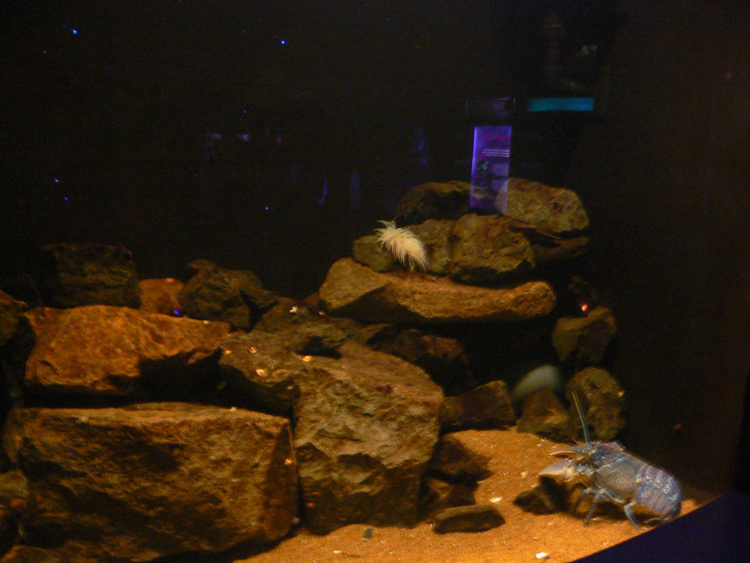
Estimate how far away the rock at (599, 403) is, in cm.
202.0
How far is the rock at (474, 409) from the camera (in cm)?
203.0
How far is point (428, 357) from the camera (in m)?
2.009
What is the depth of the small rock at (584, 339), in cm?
225.0
